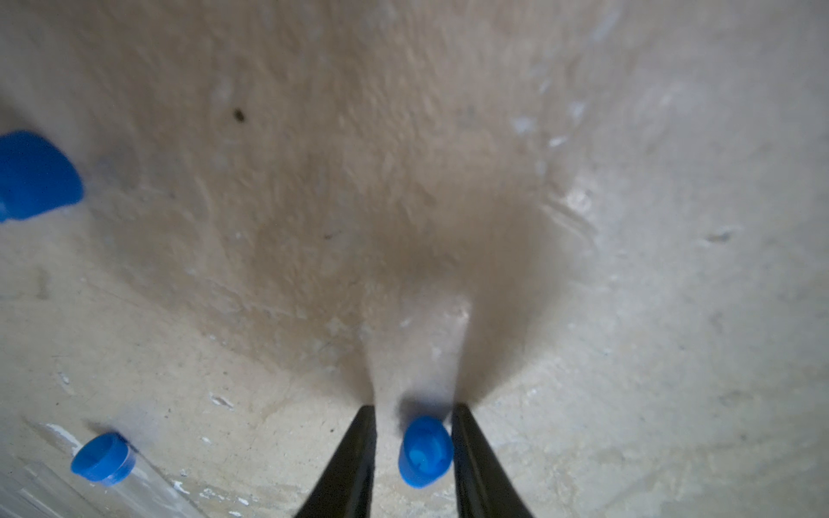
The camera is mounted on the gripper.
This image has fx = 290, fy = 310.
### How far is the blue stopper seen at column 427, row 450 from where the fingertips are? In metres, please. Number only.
0.008

